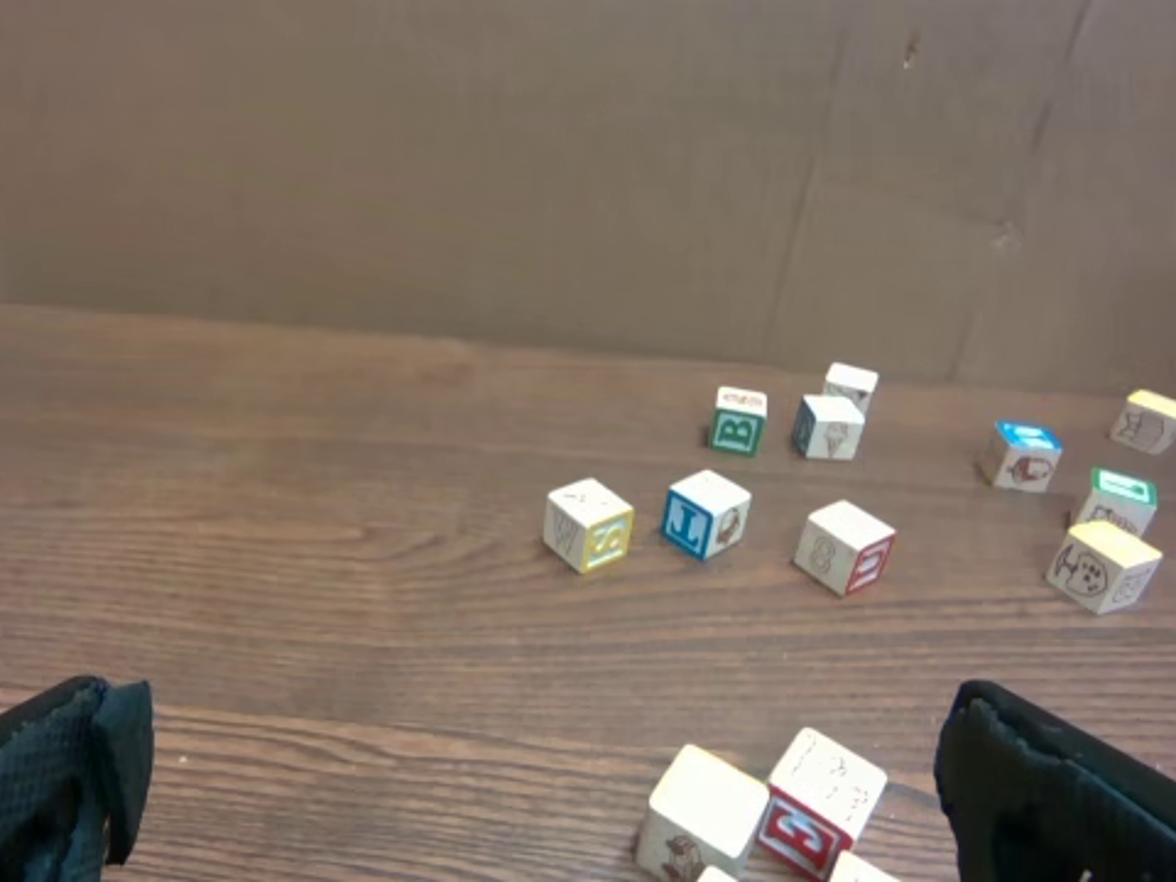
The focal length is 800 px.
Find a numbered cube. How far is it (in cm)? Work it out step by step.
Pixel: (711, 797)
Endpoints: (651, 802), (752, 839)
Span in pixels = sqrt((752 - 651)^2 + (839 - 802)^2) = 108 px
Actual span: about 3.1 cm
Depth = focal length * actual span / span in pixels = 800 * 3.1 / 108 = 23.0 cm
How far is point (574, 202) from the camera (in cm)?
57.8
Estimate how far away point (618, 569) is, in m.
0.388
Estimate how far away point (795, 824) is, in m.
0.252
